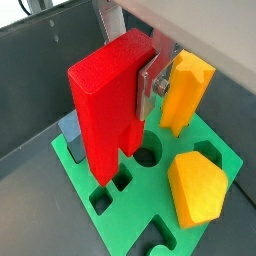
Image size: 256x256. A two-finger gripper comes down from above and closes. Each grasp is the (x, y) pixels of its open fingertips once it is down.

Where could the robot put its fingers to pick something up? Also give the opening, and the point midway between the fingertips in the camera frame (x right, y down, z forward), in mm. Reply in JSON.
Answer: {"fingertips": [[172, 154], [216, 228]], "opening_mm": 90, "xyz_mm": [94, 63, 217]}

